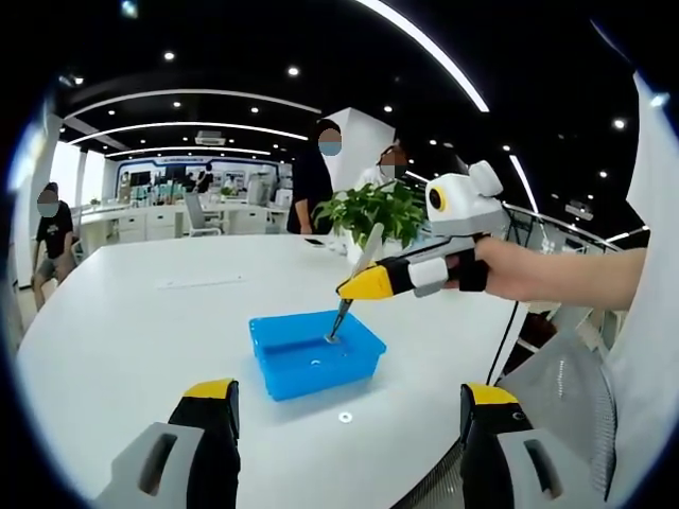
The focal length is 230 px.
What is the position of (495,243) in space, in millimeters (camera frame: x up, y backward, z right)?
(31, -178, 136)

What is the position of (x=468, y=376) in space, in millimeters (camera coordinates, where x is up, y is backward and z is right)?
(-176, -325, 204)

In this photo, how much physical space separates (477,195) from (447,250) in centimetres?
6.7

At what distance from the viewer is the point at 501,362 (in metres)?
0.369

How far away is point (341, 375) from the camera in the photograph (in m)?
0.272

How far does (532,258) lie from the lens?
0.546ft

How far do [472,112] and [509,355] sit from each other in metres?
3.131

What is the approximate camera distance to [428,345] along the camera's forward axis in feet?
1.356

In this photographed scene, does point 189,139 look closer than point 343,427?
No

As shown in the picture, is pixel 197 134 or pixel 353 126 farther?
pixel 197 134

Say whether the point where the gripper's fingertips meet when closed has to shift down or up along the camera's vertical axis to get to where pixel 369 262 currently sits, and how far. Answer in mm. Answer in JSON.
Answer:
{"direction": "up", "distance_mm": 72}

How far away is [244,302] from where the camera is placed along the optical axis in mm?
443

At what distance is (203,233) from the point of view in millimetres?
1644

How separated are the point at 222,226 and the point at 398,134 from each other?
3302 mm

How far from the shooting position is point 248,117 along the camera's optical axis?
3387 millimetres

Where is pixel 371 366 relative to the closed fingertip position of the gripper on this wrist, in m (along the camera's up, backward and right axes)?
(-0.070, -0.184, 0.025)

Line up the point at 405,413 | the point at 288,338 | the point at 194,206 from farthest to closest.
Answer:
the point at 194,206, the point at 288,338, the point at 405,413

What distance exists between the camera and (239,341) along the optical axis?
12.70 inches

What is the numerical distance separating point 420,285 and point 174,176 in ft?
18.612

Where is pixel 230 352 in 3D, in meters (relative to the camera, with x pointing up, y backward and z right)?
(-0.118, -0.295, -0.187)

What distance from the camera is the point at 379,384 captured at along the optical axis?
296mm

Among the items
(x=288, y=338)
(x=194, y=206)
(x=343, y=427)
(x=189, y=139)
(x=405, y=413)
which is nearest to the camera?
(x=343, y=427)

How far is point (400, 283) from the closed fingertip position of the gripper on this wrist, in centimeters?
9.9

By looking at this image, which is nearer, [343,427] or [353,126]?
[343,427]

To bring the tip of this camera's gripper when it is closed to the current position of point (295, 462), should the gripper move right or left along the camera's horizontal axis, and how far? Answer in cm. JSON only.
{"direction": "left", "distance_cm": 6.0}

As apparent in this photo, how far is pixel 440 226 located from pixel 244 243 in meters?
0.897

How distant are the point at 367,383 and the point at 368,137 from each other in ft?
11.533
